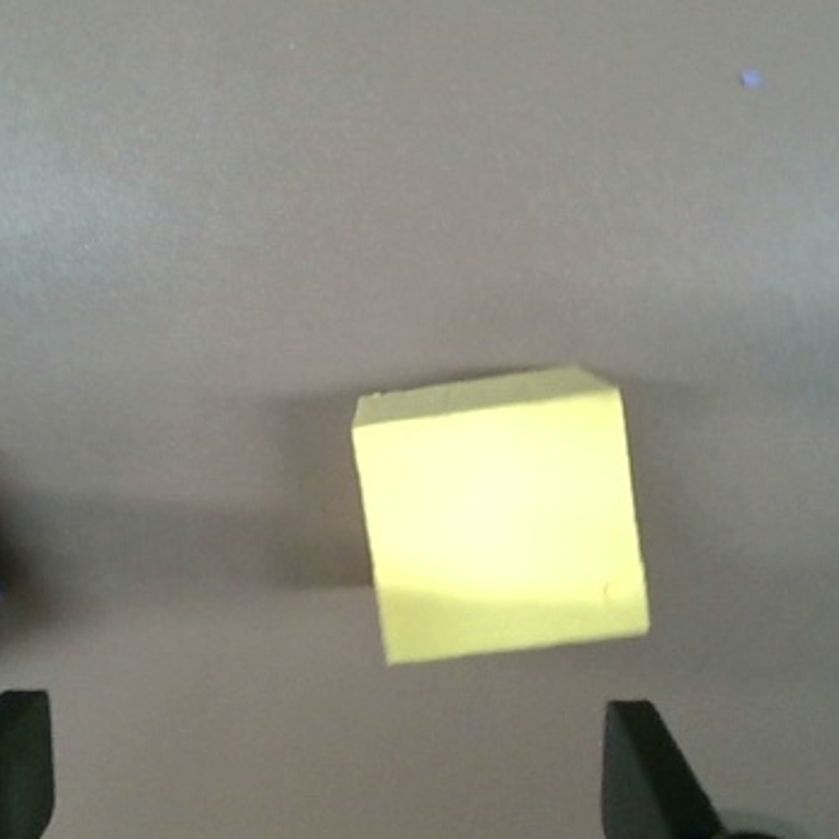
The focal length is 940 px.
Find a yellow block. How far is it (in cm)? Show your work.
Pixel: (500, 517)
Edges: (366, 532), (633, 497)
Apparent span = sqrt((633 - 366)^2 + (532 - 497)^2) = 269 px
True span: about 6.3 cm
Depth = focal length * true span / apparent span = 940 * 6.3 / 269 = 22.0 cm
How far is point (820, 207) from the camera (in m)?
0.270
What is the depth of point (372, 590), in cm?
28.7
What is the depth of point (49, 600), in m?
0.289
